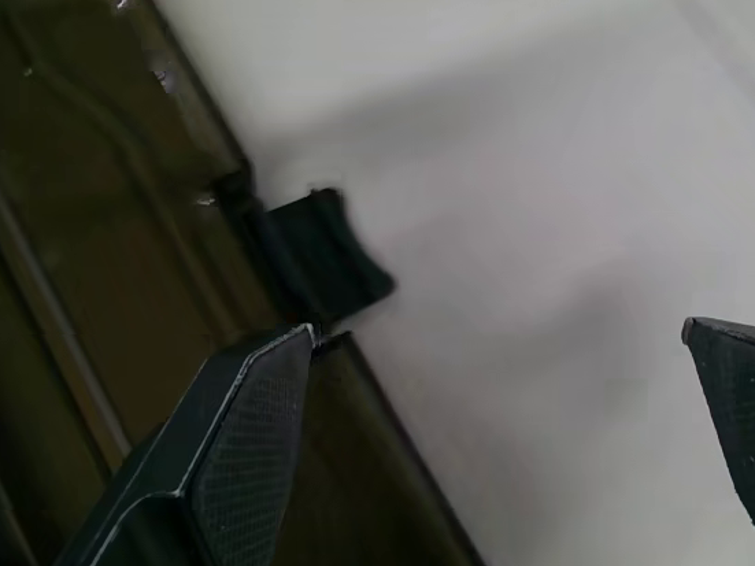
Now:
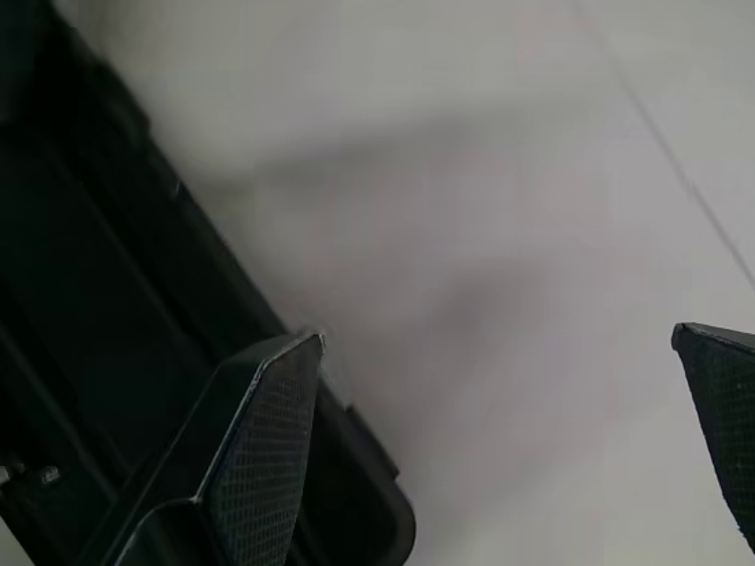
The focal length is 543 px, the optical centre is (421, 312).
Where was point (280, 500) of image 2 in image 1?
on the gripper
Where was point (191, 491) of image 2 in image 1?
on the gripper
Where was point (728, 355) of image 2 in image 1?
on the gripper
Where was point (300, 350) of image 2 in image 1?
on the gripper
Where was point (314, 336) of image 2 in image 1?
on the gripper
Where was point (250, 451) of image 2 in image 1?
on the gripper
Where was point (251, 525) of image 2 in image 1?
on the gripper
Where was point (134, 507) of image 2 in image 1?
on the gripper
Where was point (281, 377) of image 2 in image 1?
on the gripper
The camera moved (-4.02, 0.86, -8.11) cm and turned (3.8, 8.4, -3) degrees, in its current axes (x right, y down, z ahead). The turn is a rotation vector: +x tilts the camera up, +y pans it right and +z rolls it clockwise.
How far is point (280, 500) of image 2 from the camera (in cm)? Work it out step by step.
Same point in image 1: it moves with the camera, so can't triangulate
Depth ≈ 7.6 cm
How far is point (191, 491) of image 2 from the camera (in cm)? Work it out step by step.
Same point in image 1: it moves with the camera, so can't triangulate
Depth ≈ 5.6 cm
